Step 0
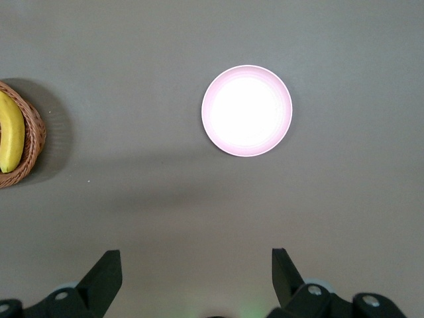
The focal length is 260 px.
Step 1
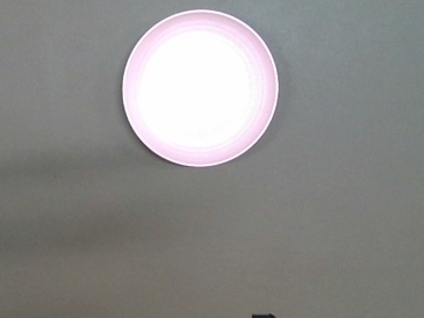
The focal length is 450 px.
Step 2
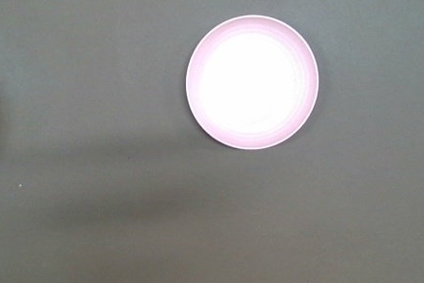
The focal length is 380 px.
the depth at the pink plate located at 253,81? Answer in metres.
Around 0.569 m.
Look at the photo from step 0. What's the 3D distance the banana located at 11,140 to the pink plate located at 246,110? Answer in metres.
About 0.522 m.
